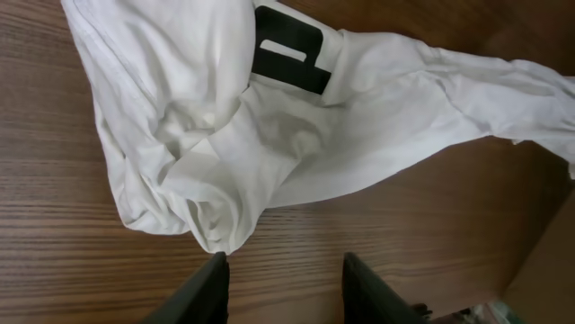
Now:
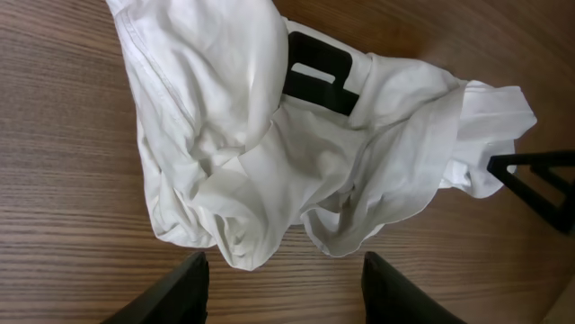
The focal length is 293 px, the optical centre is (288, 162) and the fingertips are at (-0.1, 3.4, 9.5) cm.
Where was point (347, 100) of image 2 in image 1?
[319, 78]
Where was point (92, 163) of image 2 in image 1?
[47, 149]
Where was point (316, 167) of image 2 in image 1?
[291, 147]
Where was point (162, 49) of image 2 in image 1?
[114, 21]
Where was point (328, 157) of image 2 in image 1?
[303, 136]
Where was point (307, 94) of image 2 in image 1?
[278, 72]
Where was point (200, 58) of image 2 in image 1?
[159, 33]
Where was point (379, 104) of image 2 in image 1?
[354, 81]
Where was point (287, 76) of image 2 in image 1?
[255, 54]
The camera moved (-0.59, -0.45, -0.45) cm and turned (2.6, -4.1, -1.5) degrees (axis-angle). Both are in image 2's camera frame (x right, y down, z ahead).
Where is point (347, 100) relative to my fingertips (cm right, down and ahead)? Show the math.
In image 1: (319, 78)
Lens distortion: small
Without the rotation = (319, 78) rotated by (-2.6, 4.1, 1.5) degrees = (342, 93)
Shift in y = 93 − 100 = -7 px, too small to triangulate
Estimated depth ≈ 25.3 cm
Right of the camera = (x − centre x) × depth ÷ focal length = (347 − 288) × 25.3 ÷ 293 = 5.1 cm
Down from the camera = (y − centre y) × depth ÷ focal length = (100 − 162) × 25.3 ÷ 293 = -5.4 cm
From the fingertips = (right, down, depth) − fingertips = (5.1, -5.4, 25.3) − (-0.1, 3.4, 9.5) = (5.2, -8.8, 15.8) cm
Is that point where the fingertips would close? no
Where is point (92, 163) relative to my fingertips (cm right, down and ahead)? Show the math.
In image 1: (47, 149)
Lens distortion: small, but the parallax is too slight for a reliable depth
Estimated depth ≈ 21.7 cm
Right of the camera ≈ -14.7 cm
Down from the camera ≈ 0.0 cm
From the fingertips = (right, down, depth) − fingertips = (-14.7, 0.0, 21.7) − (-0.1, 3.4, 9.5) = (-14.6, -3.4, 12.2) cm
Is that point where the fingertips would close? no
